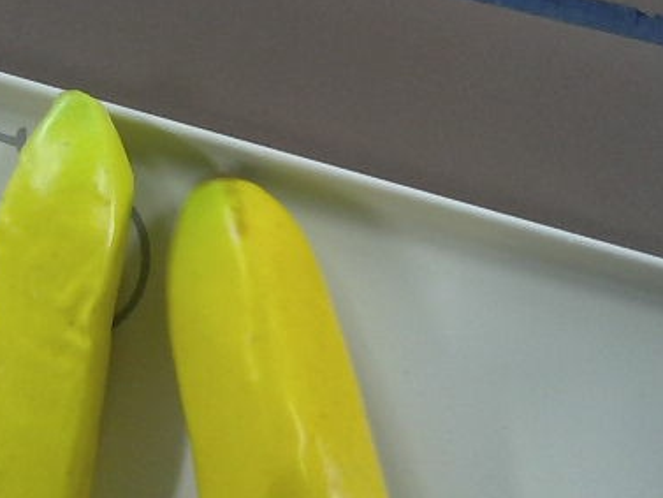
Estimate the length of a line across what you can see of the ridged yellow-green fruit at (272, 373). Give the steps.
Real span ≈ 4.0 cm
Endpoints: (182, 391), (348, 358)
Span in the image = √((348 − 182)² + (391 − 358)²) = 169 px
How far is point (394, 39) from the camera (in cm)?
24.4
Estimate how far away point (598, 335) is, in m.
0.231
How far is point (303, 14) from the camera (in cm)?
24.2
